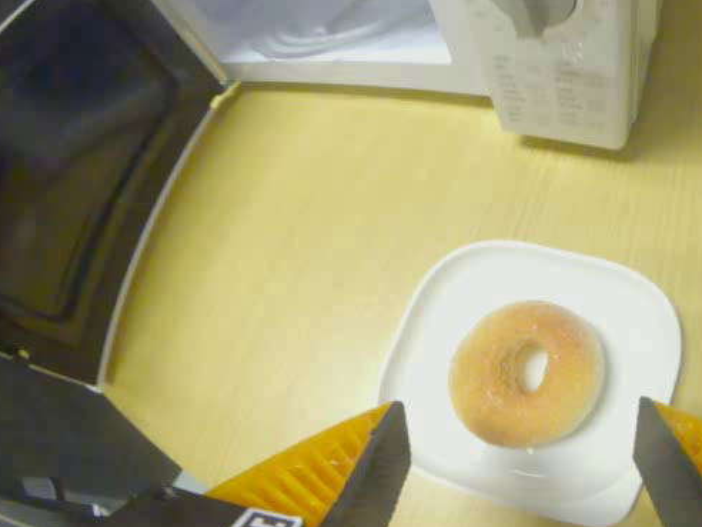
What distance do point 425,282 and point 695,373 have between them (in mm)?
159

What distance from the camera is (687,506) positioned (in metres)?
0.076

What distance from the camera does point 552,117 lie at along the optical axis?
9.26 inches

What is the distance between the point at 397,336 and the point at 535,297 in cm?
8.2

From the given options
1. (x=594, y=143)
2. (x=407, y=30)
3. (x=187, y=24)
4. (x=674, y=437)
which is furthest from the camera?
(x=187, y=24)

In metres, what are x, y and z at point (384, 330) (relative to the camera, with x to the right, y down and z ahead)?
(0.019, 0.045, 0.272)

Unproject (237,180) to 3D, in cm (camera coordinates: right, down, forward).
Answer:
(-10.9, -8.2, 41.3)

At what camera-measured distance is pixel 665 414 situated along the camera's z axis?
111 mm

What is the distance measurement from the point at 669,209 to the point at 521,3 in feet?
0.504

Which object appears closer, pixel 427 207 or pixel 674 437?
pixel 674 437

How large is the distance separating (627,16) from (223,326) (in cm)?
34.5

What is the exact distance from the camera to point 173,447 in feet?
1.090

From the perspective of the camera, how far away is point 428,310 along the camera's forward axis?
26.3 cm

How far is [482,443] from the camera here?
0.716ft

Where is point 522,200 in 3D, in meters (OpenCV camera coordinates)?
(0.103, -0.043, 0.260)

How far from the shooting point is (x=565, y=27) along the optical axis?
171mm

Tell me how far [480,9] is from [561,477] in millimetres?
272

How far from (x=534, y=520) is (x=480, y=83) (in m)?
0.311

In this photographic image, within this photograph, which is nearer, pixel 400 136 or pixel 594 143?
pixel 594 143

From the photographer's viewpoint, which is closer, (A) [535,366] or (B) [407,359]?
(A) [535,366]

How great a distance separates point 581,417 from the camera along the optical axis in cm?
18.6

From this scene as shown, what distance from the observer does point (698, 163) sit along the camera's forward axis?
20.6 centimetres

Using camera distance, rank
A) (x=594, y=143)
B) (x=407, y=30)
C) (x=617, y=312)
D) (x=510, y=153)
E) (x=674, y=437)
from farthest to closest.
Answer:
(x=407, y=30) → (x=510, y=153) → (x=594, y=143) → (x=617, y=312) → (x=674, y=437)
